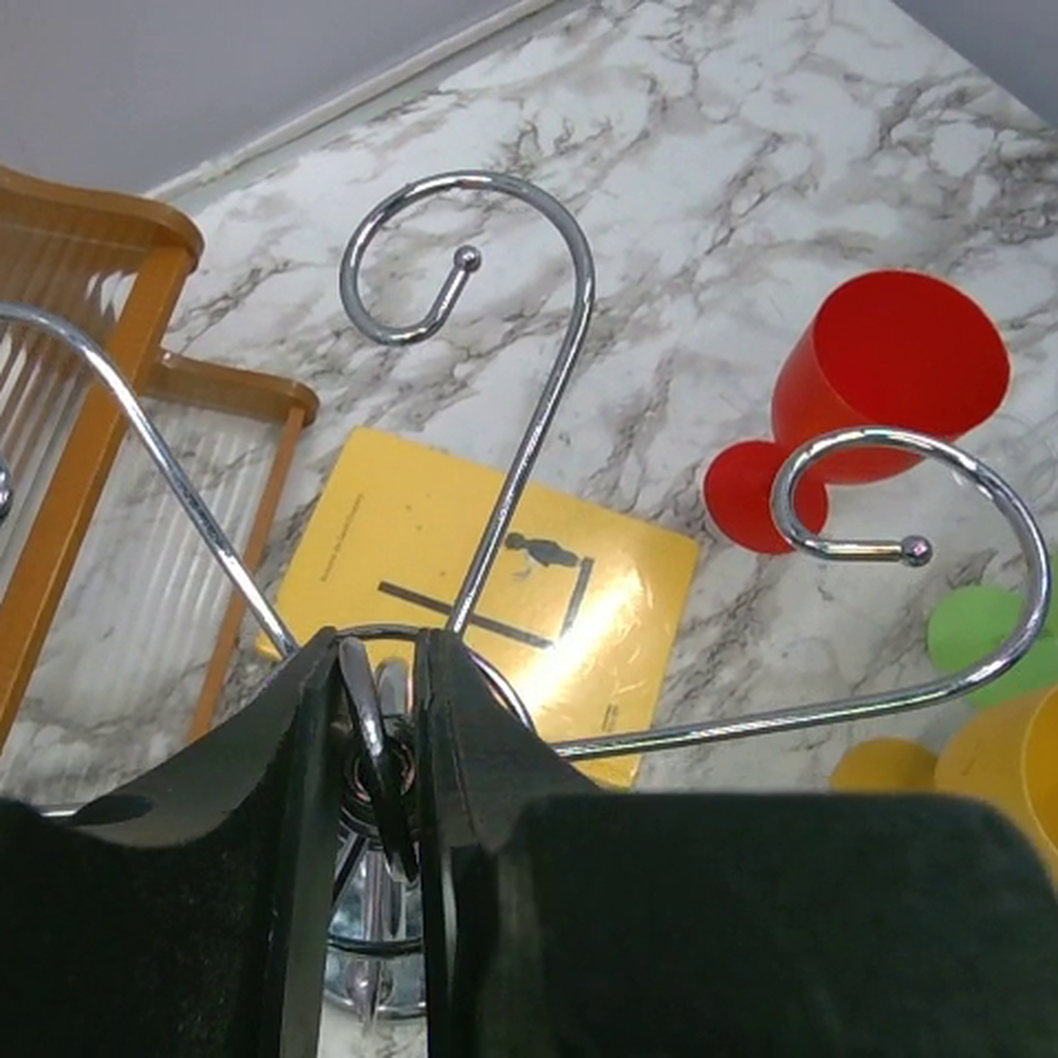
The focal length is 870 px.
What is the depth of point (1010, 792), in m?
0.311
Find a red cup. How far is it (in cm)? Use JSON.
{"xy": [900, 351], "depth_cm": 40.3}
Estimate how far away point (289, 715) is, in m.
0.101
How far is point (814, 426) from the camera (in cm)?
38.5
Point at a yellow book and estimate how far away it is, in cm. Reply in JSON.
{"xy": [578, 611], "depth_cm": 48.1}
